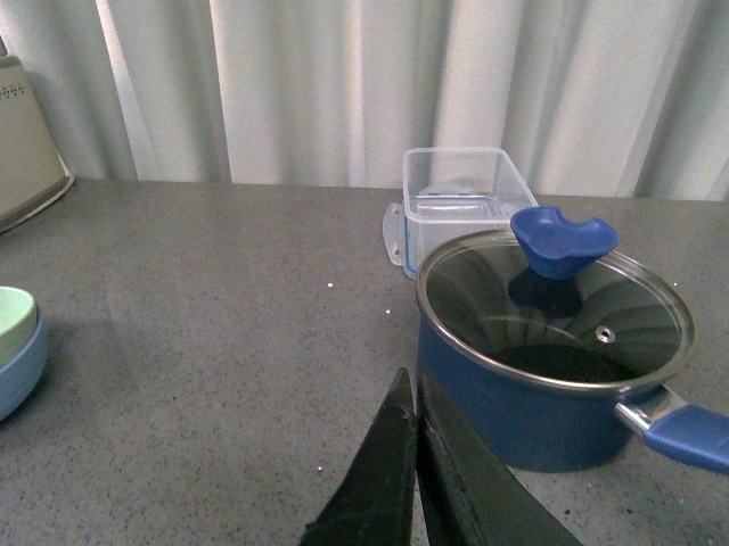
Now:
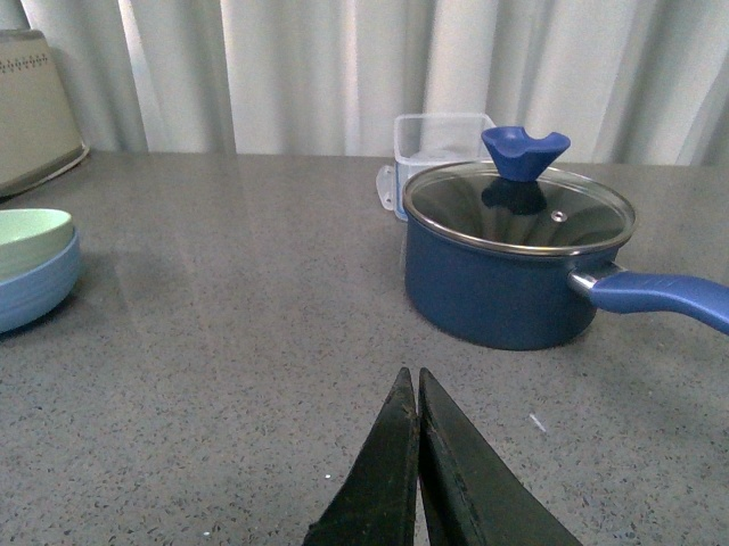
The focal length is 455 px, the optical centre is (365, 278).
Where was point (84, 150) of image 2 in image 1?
[69, 180]
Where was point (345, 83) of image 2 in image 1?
[349, 110]
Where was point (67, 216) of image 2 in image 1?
[32, 301]
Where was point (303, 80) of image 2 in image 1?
[303, 105]
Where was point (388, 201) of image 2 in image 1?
[397, 254]
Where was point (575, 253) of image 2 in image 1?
[625, 389]
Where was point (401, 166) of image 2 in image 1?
[411, 224]
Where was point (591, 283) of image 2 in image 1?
[644, 422]
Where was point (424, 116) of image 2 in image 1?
[435, 150]
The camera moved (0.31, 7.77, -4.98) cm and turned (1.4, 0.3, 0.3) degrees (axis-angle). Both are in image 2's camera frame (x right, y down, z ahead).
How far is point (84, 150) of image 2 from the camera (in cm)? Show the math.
Match in image 1: (69, 180)
Lens distortion: small
Without the rotation = (69, 180) rotated by (-1.4, -0.3, -0.3) degrees = (67, 193)
Disparity in y = 193 - 150 = 43 px
Pixels from centre = 193 - 278 = -85 px
Depth = (focal length * move down - pixels from centre * move ahead) / disparity = (455 * 7.77 - (-85) * (-4.98)) / 43 = (3535.35 - 423.3) / 43 = 3112.05 / 43 = 72.4 cm
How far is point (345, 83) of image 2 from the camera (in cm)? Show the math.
Match in image 1: (349, 110)
Lens distortion: small
Without the rotation = (349, 110) rotated by (-1.4, -0.3, -0.3) degrees = (346, 123)
Disparity in y = 123 - 83 = 40 px
Pixels from centre = 123 - 278 = -155 px
Depth = (focal length * move down - pixels from centre * move ahead) / disparity = (455 * 7.77 - (-155) * (-4.98)) / 40 = (3535.35 - 771.9) / 40 = 2763.45 / 40 = 69.1 cm
